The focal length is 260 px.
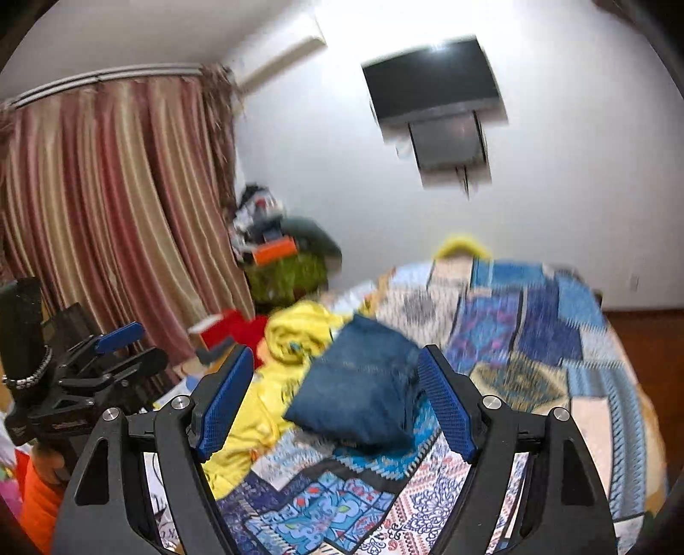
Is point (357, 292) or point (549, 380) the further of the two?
point (357, 292)

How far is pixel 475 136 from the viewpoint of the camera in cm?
109.6

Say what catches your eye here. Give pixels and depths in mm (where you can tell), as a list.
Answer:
- yellow garment (295, 337): 681 mm
- striped curtain (107, 222)

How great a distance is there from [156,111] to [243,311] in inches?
66.80

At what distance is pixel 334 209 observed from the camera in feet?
6.028

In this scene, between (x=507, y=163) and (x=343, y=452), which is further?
(x=507, y=163)

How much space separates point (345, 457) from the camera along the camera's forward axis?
0.393 meters

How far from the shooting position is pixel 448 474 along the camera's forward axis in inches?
10.70

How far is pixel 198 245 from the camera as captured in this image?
1.646 meters

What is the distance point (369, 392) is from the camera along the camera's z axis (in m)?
0.428

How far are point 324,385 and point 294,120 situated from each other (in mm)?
1881

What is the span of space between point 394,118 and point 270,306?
154.2 centimetres

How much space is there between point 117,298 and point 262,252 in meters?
0.999

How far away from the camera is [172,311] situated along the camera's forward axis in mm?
1467

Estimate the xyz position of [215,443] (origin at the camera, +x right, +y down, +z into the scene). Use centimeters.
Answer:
(-3.7, 5.0, 6.5)

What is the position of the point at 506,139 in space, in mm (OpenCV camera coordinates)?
(948, -782, 1057)

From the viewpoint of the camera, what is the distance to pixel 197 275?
5.493 feet
